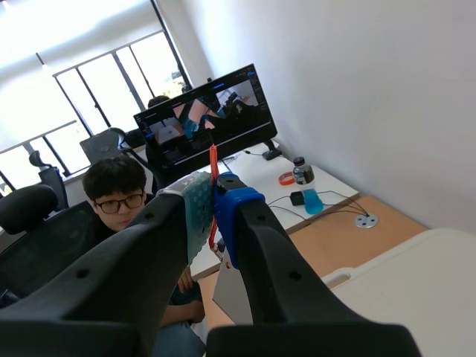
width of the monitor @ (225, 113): 0.4 meters
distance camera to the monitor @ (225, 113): 1.4 meters
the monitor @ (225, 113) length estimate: 0.6 meters
